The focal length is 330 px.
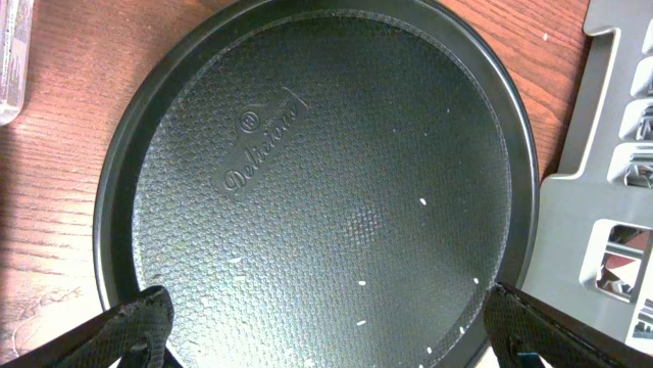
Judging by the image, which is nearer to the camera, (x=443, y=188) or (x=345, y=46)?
(x=345, y=46)

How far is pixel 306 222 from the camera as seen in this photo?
0.249 meters

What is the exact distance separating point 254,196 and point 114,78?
0.363ft

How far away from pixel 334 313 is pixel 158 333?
7.71 inches

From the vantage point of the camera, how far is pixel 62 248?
19.5 centimetres

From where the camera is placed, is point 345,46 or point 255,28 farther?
point 345,46

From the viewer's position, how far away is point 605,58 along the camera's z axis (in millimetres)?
325

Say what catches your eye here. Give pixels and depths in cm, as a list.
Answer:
- round black tray (305, 204): 24.8 cm

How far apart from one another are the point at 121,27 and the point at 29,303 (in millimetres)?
171

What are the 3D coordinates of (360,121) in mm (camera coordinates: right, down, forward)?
(25, -49, 257)

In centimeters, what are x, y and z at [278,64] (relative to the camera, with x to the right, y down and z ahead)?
(-3.5, -8.3, 22.9)

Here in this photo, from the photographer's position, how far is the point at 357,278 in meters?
0.271

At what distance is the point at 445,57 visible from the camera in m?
0.280

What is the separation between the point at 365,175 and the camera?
264 mm

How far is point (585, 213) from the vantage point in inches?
12.01

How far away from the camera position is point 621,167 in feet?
0.957

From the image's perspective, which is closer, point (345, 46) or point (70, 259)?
point (70, 259)

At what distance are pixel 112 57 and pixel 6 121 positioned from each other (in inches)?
2.47
